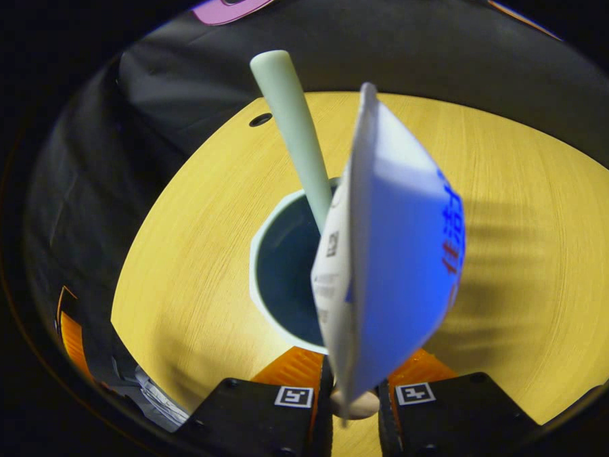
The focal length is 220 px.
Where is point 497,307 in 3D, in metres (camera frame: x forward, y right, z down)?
(0.122, 0.165, 0.080)

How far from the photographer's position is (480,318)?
0.409 ft

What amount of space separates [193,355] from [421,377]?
0.26 meters

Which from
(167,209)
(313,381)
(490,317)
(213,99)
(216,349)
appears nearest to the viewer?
(313,381)

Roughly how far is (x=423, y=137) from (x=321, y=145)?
149 mm

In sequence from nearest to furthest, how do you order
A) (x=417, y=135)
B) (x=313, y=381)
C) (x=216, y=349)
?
(x=313, y=381) < (x=216, y=349) < (x=417, y=135)

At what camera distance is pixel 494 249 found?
0.15m

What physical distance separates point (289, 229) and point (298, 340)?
0.06 m

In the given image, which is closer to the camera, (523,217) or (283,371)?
(283,371)

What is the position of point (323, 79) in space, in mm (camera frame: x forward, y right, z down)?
(396, 18, -395)

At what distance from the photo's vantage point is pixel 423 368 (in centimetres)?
6.8

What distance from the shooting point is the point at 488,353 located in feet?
0.34

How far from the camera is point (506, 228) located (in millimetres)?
151

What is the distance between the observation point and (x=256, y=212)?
0.26 metres

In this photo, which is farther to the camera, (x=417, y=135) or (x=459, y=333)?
(x=417, y=135)

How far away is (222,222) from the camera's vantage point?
275 mm

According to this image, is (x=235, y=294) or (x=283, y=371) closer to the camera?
(x=283, y=371)

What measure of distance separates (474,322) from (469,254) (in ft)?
0.24

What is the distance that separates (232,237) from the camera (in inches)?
10.08

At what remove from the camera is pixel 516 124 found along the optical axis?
0.678ft

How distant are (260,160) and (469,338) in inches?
14.35

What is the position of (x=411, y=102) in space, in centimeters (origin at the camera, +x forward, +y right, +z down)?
(30.5, 18.2, -27.3)

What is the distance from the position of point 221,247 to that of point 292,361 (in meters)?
0.20
